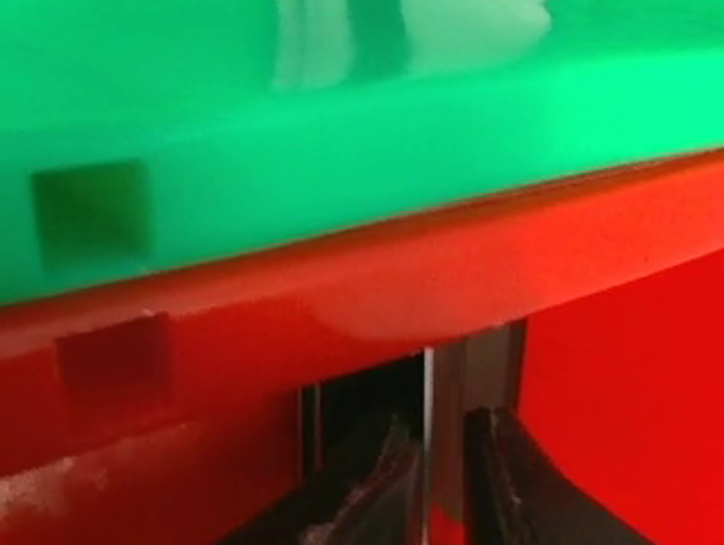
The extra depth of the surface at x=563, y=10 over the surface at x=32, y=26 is 26 mm.
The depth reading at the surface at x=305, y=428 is 158 mm.
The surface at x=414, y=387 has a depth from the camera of 140 mm.
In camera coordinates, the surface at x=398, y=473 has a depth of 105 mm.
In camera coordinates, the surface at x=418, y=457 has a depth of 121 mm.
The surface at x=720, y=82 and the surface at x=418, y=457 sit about 63 mm from each other.
